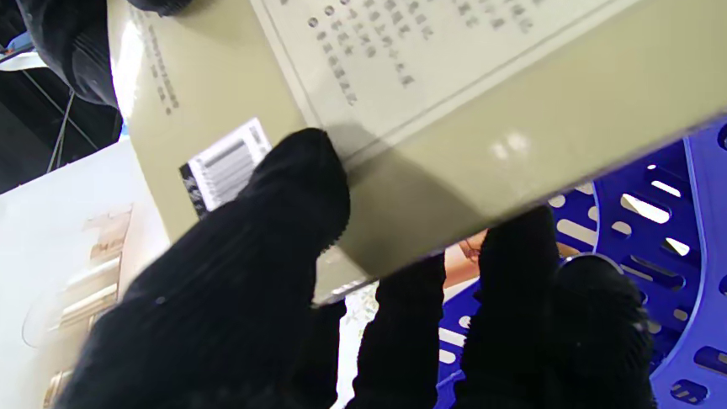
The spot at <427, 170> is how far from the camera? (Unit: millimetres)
The depth is 101 mm.
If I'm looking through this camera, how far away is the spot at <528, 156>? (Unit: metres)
The camera is 0.092 m from the spot at <528, 156>.
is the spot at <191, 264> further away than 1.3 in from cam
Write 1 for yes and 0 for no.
1
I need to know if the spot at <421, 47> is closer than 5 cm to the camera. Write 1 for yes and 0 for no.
0
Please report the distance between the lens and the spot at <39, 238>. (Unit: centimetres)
102.3 cm or so.
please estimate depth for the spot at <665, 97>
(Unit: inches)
Estimated at 3.2 in.
